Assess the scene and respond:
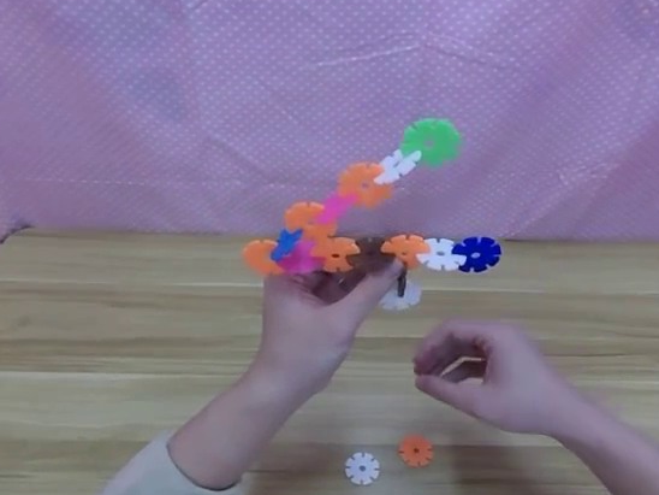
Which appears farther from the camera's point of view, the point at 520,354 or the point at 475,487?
the point at 475,487

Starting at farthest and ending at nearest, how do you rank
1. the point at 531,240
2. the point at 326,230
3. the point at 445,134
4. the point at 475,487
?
1. the point at 531,240
2. the point at 475,487
3. the point at 326,230
4. the point at 445,134

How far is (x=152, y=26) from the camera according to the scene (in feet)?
1.92

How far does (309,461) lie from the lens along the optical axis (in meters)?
0.56

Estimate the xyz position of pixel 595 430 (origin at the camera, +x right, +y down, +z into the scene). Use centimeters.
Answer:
(18.7, 14.3, 39.6)

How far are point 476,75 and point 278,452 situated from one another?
478 millimetres

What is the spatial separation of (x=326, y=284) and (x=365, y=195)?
0.11 m

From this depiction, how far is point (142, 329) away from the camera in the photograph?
68.1 cm

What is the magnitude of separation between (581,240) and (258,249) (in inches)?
23.87

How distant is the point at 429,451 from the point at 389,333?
169 mm

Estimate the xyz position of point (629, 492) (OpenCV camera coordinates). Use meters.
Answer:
(0.211, 0.190, 0.398)

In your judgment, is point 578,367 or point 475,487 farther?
point 578,367

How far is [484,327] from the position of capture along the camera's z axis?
0.45 metres

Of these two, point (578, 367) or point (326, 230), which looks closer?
point (326, 230)

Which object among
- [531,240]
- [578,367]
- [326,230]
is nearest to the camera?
[326,230]

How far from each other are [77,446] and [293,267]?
376 millimetres

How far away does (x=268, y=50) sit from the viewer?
60.3 centimetres

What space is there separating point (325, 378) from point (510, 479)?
11.51 inches

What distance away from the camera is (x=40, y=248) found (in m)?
0.78

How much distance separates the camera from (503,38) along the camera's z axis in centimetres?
54.7

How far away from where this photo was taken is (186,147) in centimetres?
69.4

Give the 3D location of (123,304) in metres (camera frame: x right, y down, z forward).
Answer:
(-0.254, 0.077, 0.710)

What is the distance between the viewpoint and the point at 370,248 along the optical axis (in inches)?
14.14
